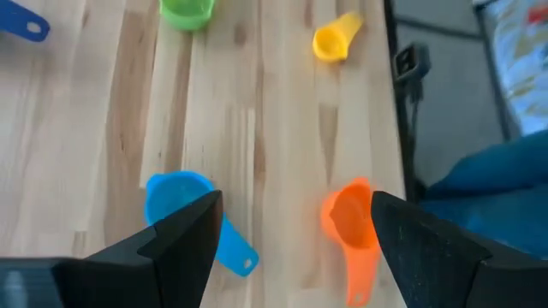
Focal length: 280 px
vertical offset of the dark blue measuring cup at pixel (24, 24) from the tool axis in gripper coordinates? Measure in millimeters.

86 up

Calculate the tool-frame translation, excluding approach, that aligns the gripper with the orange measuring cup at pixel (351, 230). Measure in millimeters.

81 to the right, 144 down

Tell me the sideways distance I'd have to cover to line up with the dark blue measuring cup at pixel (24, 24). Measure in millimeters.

267 to the left

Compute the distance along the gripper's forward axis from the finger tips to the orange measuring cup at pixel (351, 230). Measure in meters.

0.189

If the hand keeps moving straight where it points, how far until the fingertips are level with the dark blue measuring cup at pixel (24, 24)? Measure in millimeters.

211

